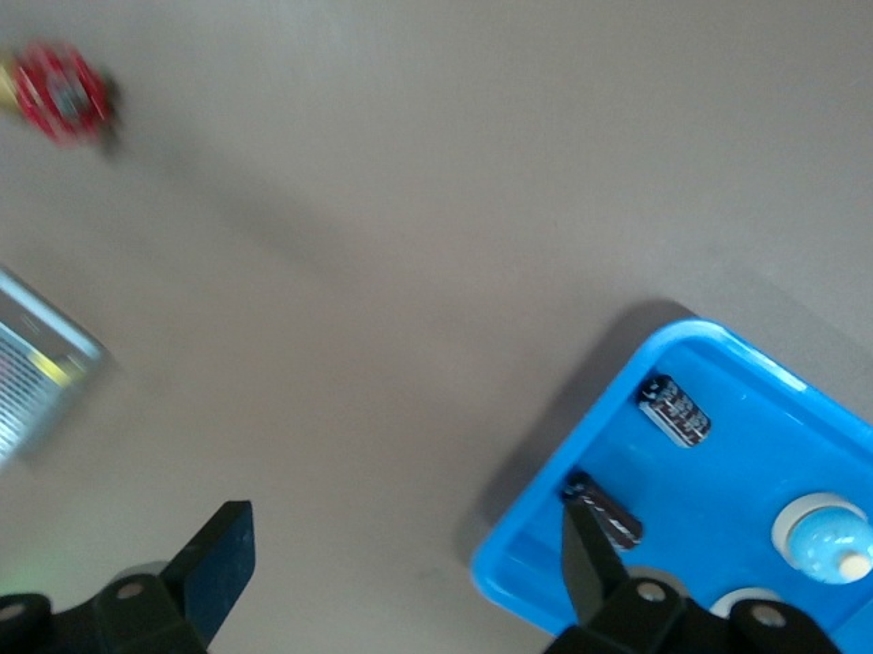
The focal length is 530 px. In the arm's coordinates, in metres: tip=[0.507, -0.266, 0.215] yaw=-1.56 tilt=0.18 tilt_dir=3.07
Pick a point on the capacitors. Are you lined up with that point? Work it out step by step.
Capacitors: pixel (674, 409)
Going straight down, the gripper lands at: (430, 339)
Error right in the image: about 0.164 m
Error up in the image: about -0.043 m
Image right, in the arm's axes = (cos(yaw), sin(yaw)) = (cos(-1.56), sin(-1.56)) = (0.011, -1.000)
Image up, in the arm's axes = (-sin(yaw), cos(yaw)) = (1.000, 0.011)
Move = error right * image right + error up * image up = 0.164 * (0.011, -1.000) + (-0.043) * (1.000, 0.011) = (-0.041, -0.164) m
New position = tip + move = (0.507, -0.266) + (-0.041, -0.164) = (0.466, -0.430) m
Distance to move = sqrt((-0.041)^2 + (-0.164)^2) = 0.169 m
Lined up (within 0.02 m)? 0.169 >= 0.02, so no
